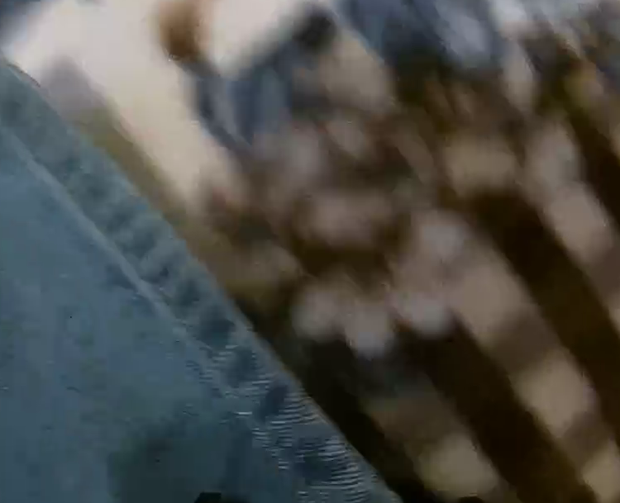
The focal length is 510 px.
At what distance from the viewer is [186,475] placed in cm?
9.7

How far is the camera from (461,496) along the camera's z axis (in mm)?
93

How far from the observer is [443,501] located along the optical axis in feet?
0.306

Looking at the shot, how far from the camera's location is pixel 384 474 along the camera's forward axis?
95mm
